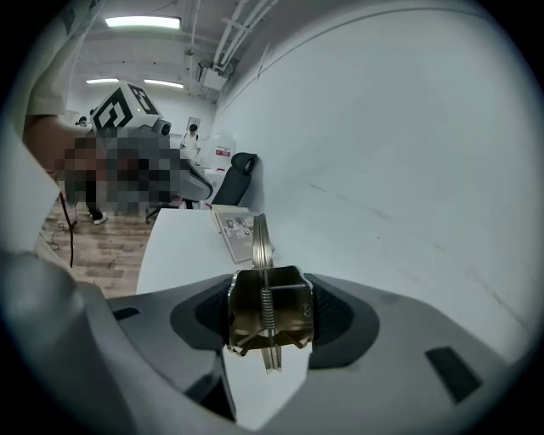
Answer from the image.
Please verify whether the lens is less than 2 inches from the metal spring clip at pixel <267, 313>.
no
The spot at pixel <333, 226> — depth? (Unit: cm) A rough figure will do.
46 centimeters
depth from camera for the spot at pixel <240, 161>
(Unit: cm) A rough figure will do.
96 centimeters
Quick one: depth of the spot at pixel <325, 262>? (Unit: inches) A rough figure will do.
19 inches
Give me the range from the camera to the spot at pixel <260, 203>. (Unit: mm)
919 millimeters
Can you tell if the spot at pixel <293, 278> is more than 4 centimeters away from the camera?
yes
